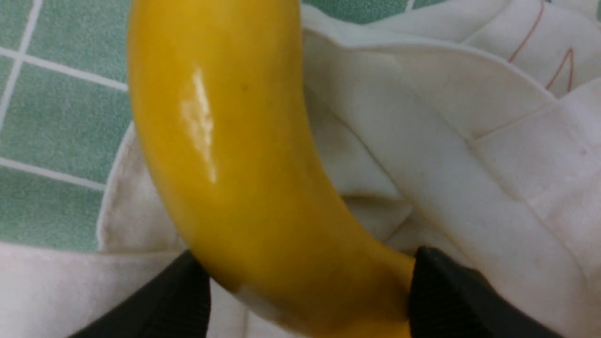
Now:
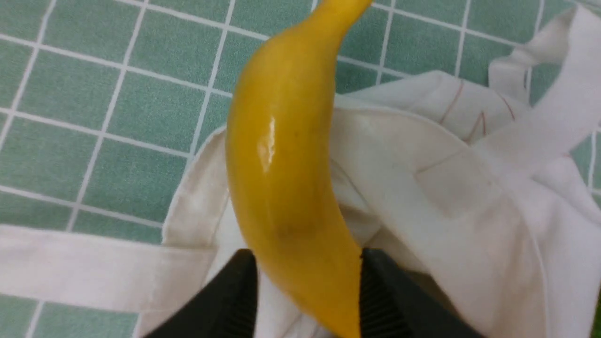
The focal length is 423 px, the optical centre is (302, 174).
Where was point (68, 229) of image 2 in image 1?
out of view
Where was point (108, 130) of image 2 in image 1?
[29, 52]
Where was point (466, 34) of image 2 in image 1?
out of view
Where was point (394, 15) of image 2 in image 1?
out of view
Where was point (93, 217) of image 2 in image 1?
[12, 175]
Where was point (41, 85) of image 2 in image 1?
out of view
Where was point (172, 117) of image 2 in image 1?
[123, 38]
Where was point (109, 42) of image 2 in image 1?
out of view
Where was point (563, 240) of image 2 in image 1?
out of view
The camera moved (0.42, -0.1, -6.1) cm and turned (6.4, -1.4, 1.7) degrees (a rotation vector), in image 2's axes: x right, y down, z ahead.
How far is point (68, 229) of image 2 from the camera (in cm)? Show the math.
Same point in image 1: out of view, so can't triangulate
Depth by eye ~ 22.0 cm
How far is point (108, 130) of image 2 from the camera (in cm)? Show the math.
Same point in image 1: (29, 52)
Lens distortion: small
With the camera's turn undone = (29, 52) rotated by (-6.4, 1.4, -1.7) degrees = (47, 111)
Parallax in x = 47 - 108 = -61 px
Pixels from centre = 47 - 302 = -255 px
Depth = (focal length * move right - pixels from centre * move ahead) / parallax = (423 * 0.42 - (-255) * (-6.1)) / (-61) = (177.66 - 1555.5) / (-61) = -1377.84 / (-61) = 22.6 cm
